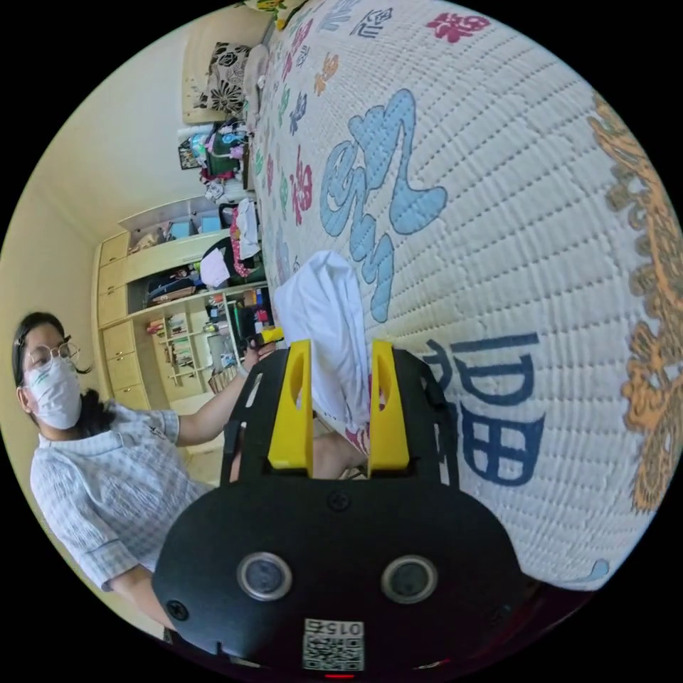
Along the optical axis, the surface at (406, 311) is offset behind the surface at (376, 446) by 2.3 inches.
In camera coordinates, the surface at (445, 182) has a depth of 2.7 inches.
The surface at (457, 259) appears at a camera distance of 3.1 inches.
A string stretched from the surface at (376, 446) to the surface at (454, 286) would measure 3.1 inches.
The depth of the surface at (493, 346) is 2.9 inches.
